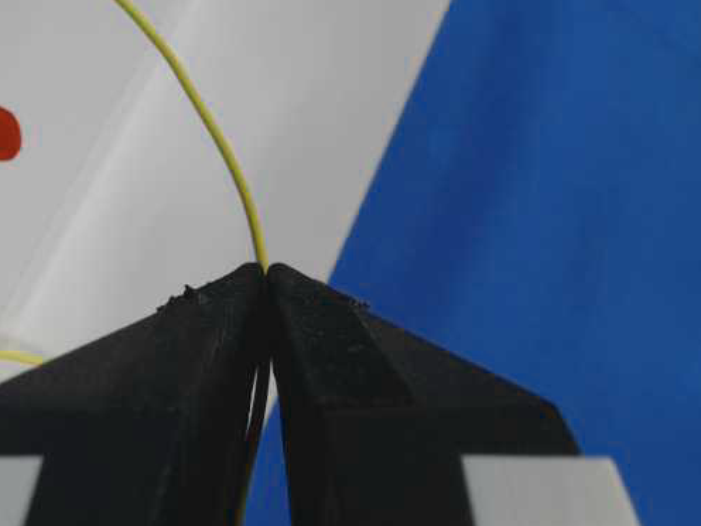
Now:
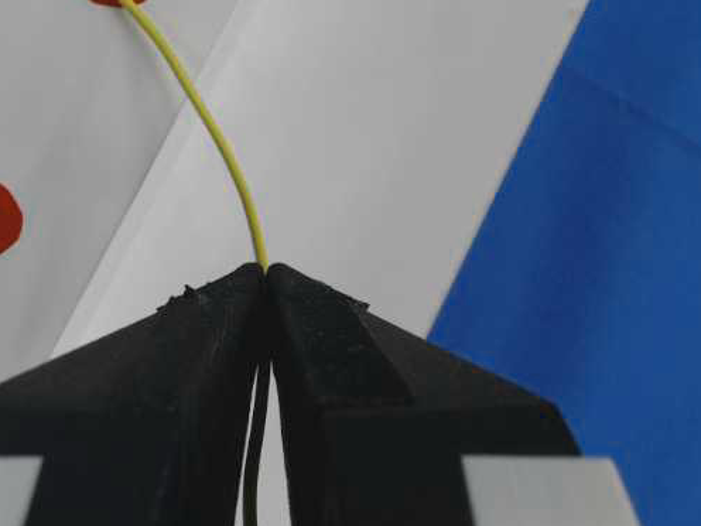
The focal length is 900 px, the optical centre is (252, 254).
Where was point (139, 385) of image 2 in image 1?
on the gripper
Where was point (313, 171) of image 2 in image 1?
out of view
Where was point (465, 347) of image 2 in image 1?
[432, 120]
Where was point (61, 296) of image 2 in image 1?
[150, 12]
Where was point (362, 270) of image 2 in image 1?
[355, 48]
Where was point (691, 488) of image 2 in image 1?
[609, 249]
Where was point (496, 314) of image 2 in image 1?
[453, 98]
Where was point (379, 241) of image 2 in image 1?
[366, 27]
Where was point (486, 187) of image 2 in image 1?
out of view
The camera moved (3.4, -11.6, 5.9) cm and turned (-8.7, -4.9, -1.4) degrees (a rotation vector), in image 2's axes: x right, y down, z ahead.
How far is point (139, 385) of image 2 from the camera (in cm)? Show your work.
Same point in image 1: it moves with the camera, so can't triangulate
Estimated depth ≈ 8.3 cm
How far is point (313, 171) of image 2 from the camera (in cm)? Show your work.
Same point in image 1: out of view, so can't triangulate
Estimated depth ≈ 21.9 cm
